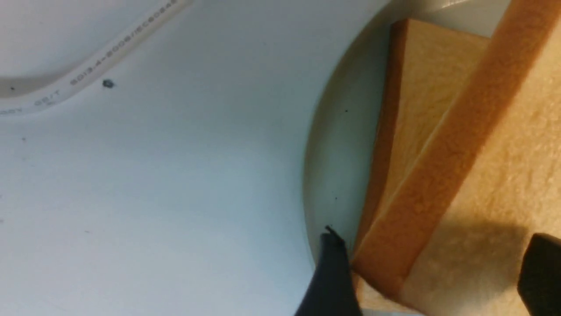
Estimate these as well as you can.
From the camera, how far is the spot at pixel (267,76)? Use mm. Just the number.
165

Measure the spot at pixel (380,76) to the spot at pixel (99,140), straight line. Use mm. Just the number.
119

Tell me how far it is between the spot at pixel (267,76) and the spot at pixel (37,143). Use mm. Just the number.
95

Say whether the spot at pixel (179,231) is located less than 280 mm from the camera that shot this. Reply YES or NO.
YES

Is the separation between the spot at pixel (37,143) and the camera under 300 mm? Reply YES or NO.
YES

How far does the camera sit from the spot at pixel (99,140)? Use mm. Just the number.
159

distance from camera to the spot at pixel (218,85)? Use mm. Just the number.
163

